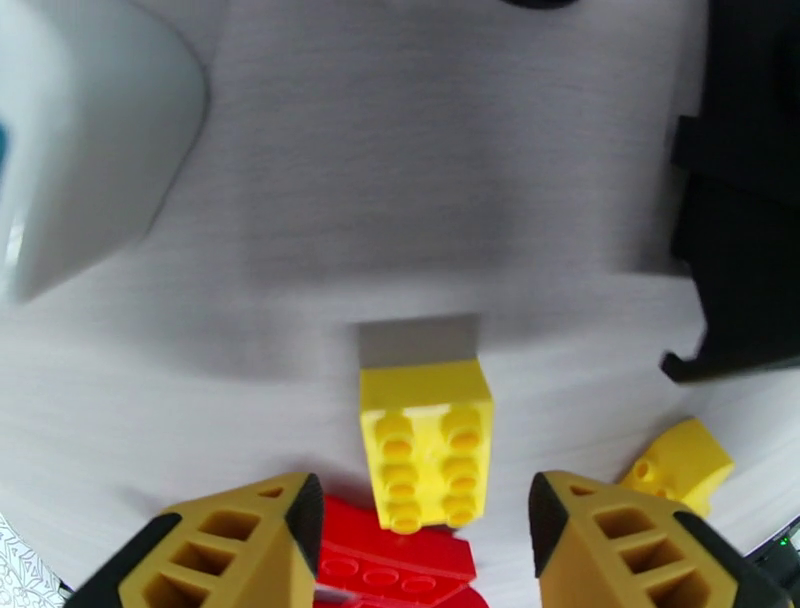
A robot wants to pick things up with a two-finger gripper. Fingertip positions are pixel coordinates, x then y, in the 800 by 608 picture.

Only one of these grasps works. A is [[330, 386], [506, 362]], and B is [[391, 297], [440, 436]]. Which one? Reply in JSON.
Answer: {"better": "A", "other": "finger_hits_object"}

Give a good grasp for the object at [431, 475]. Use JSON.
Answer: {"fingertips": [[329, 446], [512, 428]]}

